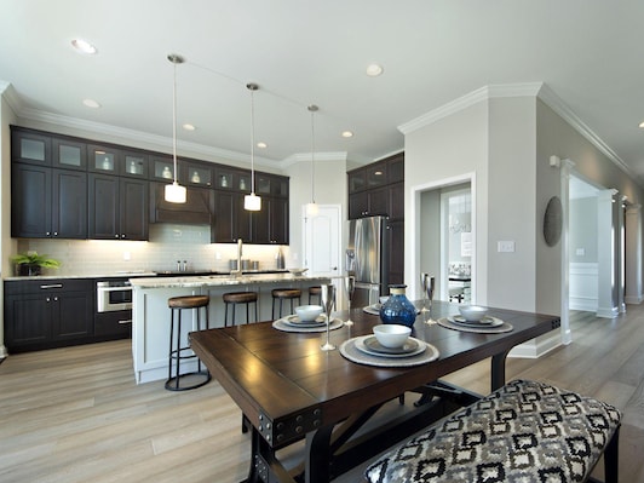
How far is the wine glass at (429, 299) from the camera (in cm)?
182.8
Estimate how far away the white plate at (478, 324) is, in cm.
167.5
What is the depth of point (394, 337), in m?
1.175
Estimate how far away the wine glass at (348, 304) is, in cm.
182.0
